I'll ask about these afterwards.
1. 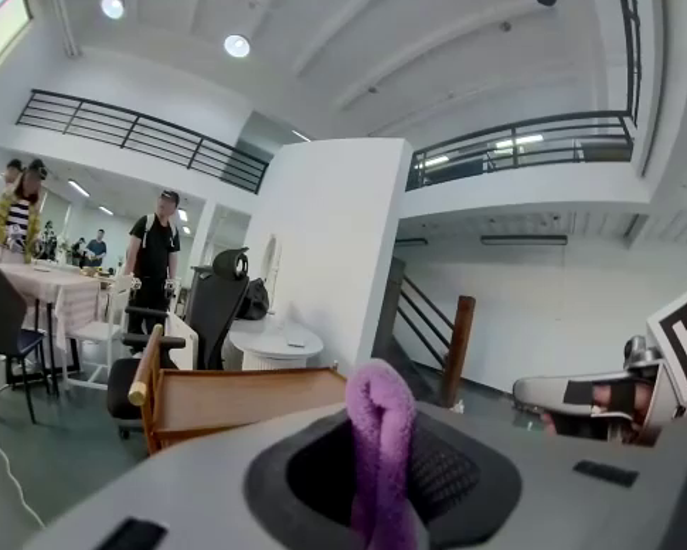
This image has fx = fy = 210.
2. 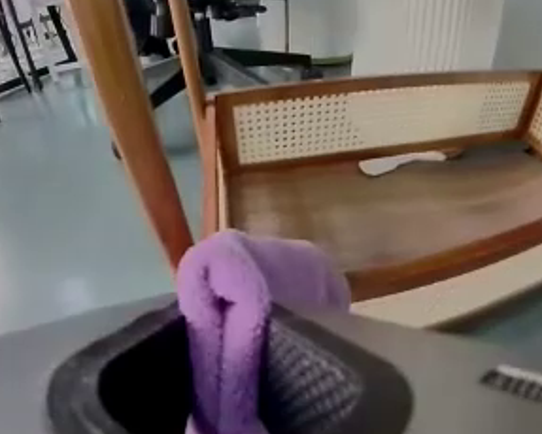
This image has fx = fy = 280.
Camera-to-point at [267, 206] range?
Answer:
41 cm
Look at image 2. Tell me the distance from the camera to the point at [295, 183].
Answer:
44 cm
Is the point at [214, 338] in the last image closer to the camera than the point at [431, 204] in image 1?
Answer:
Yes
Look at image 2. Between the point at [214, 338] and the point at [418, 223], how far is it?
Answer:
39 cm
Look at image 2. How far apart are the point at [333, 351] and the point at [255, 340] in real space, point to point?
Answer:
3 cm
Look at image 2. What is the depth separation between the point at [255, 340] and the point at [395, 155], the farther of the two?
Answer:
39 cm
